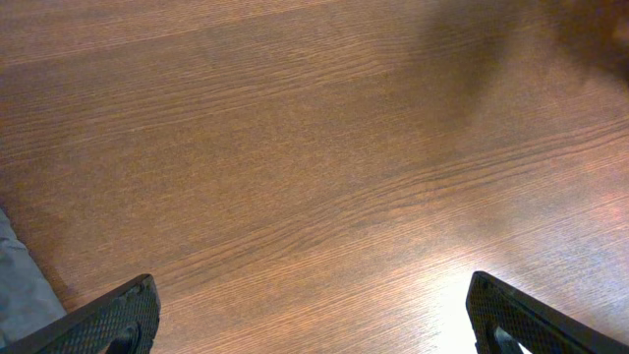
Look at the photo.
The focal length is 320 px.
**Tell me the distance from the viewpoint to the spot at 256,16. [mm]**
around 378 mm

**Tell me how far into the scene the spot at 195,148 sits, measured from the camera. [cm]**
around 34.1 cm

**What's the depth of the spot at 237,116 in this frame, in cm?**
around 35.4 cm

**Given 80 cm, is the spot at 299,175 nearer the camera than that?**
yes

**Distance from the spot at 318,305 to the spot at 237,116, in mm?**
around 221 mm

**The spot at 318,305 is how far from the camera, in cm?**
around 33.1 cm

